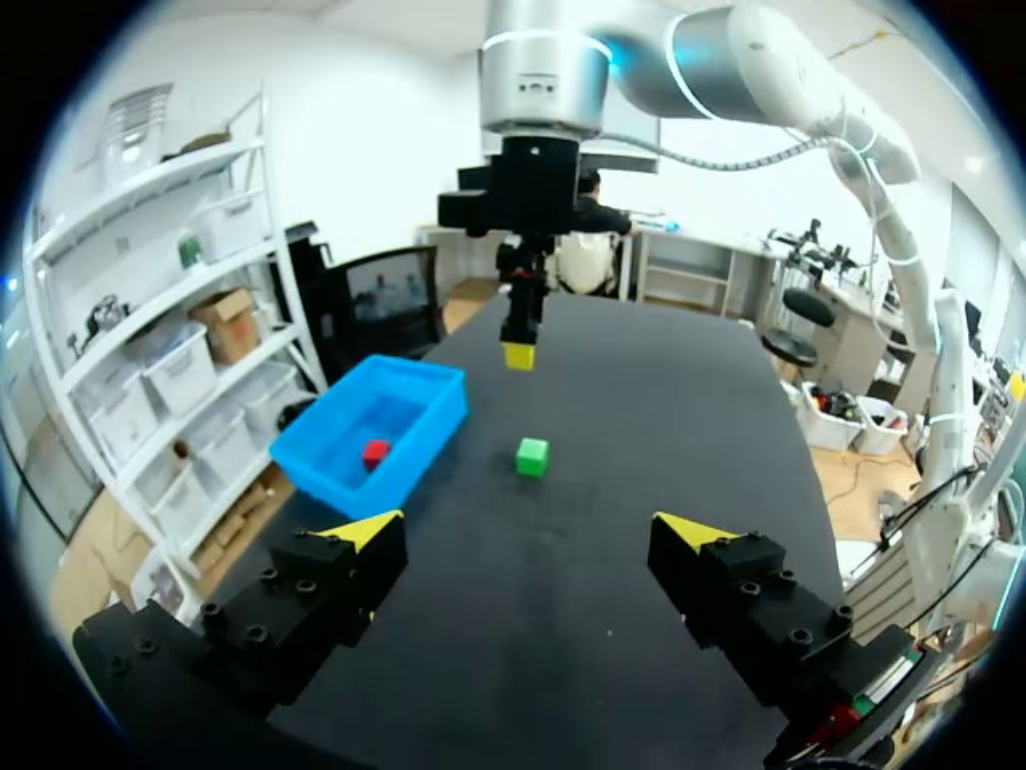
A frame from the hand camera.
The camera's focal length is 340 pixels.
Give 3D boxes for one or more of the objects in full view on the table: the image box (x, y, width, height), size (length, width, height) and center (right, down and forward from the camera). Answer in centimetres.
- green cube: [516, 438, 32, 40], [3.2, 3.1, 3.0], [2.3, 8.6, 38.4] cm

